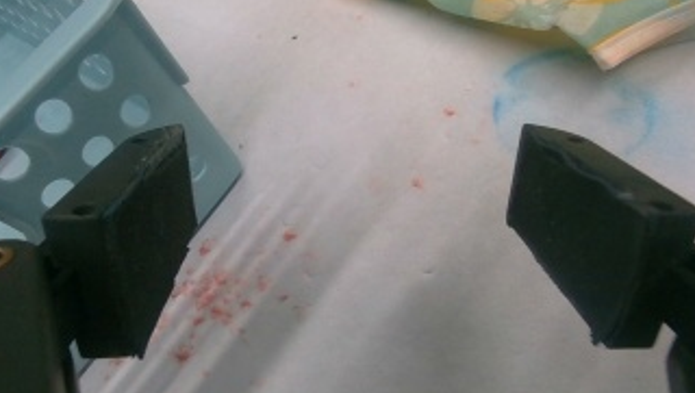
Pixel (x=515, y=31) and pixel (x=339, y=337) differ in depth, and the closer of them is pixel (x=339, y=337).
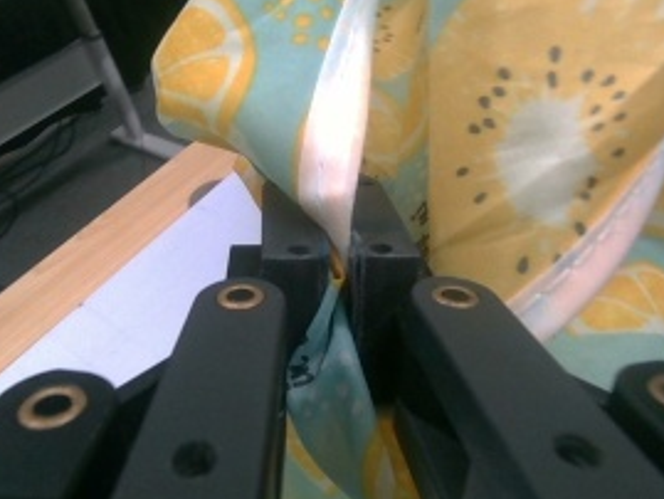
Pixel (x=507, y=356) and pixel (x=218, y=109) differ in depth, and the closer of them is pixel (x=507, y=356).
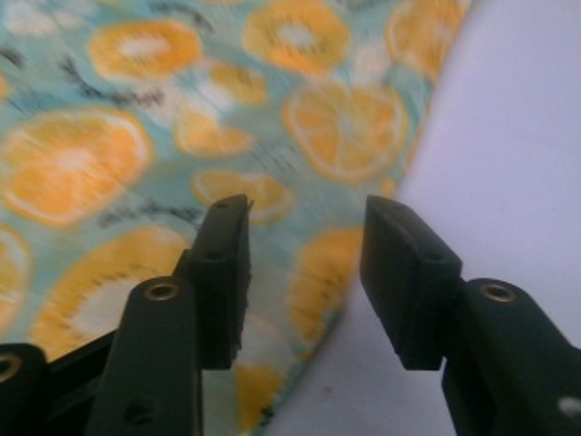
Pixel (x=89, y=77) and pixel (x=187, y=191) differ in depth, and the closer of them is pixel (x=187, y=191).
